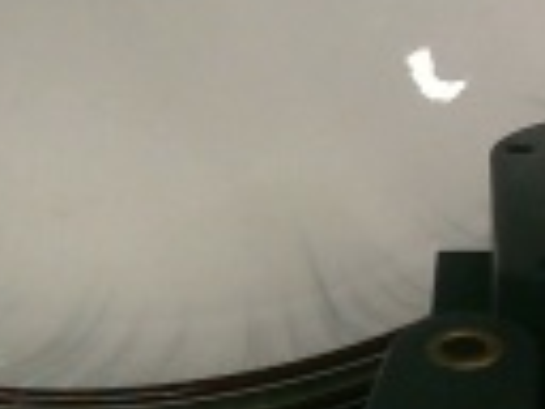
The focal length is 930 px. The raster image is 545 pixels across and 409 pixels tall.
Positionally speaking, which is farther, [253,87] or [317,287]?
[253,87]

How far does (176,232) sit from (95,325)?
20 millimetres

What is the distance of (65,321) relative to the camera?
0.139m

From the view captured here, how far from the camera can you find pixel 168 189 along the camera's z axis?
15.7cm

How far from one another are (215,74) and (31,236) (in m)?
0.043

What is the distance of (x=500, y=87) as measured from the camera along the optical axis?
164 mm

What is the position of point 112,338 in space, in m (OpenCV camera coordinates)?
(-0.021, 0.018, 0.136)

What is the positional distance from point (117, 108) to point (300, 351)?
61 mm

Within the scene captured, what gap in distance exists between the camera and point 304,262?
14.6 centimetres

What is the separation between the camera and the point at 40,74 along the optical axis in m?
0.174

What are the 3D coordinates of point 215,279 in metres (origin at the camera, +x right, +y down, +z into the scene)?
(-0.008, 0.011, 0.144)

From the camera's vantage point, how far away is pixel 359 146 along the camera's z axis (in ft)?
0.530

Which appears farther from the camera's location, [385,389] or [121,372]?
[121,372]

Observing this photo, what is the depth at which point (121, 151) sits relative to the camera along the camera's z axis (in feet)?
0.534

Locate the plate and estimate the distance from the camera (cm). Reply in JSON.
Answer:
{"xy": [121, 31], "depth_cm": 17.8}

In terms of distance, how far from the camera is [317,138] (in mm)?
164

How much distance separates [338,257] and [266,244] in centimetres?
1.2
